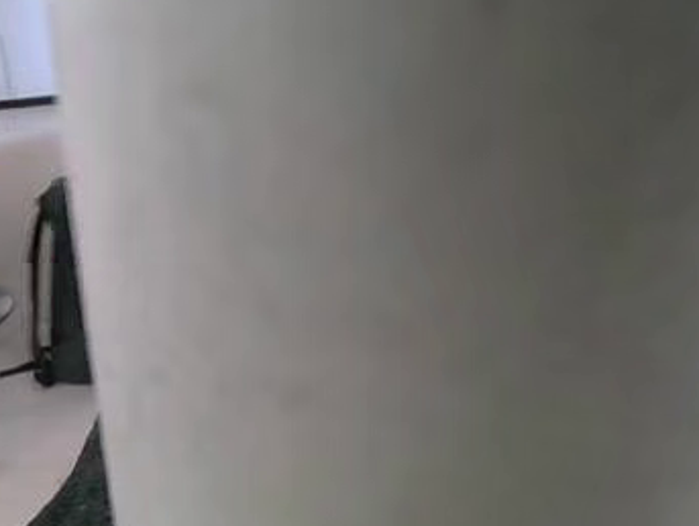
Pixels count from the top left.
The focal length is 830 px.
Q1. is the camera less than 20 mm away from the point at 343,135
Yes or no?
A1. No.

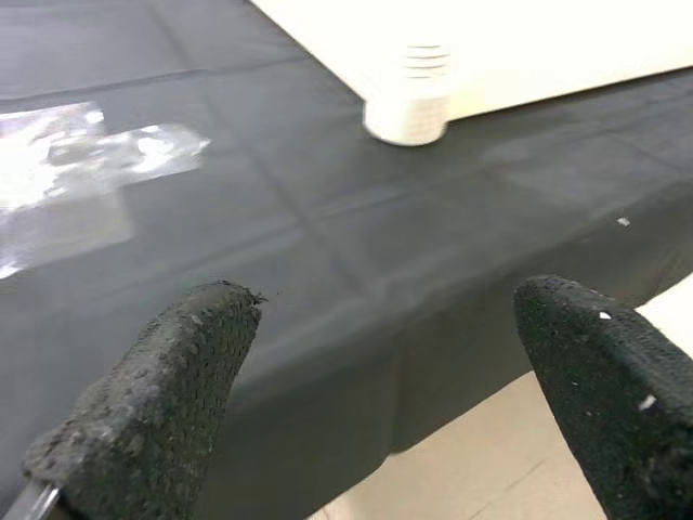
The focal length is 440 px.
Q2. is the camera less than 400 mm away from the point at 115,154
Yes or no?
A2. Yes.

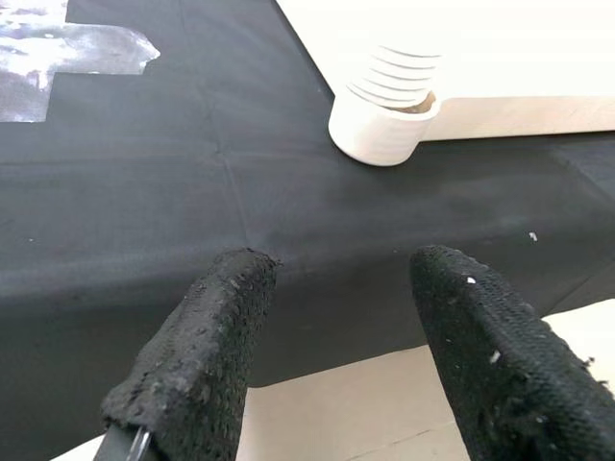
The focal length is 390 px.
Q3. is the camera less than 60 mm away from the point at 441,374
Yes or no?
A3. No.

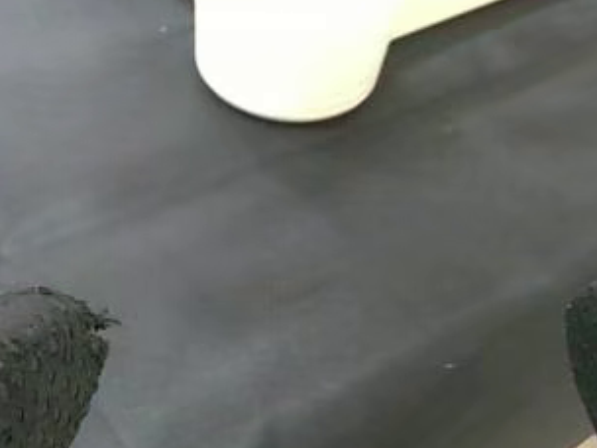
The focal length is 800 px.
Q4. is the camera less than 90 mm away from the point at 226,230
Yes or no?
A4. No.

